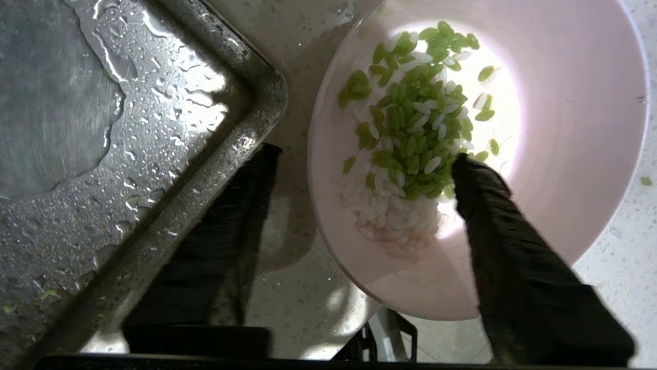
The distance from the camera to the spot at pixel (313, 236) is 16.9 cm.
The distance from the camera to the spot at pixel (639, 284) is 24.0 cm.
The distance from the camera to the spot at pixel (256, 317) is 17.1 cm.
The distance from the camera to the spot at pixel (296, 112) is 15.1 cm.
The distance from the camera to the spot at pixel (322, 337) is 18.6 cm.
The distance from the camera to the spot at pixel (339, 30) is 14.8 cm.
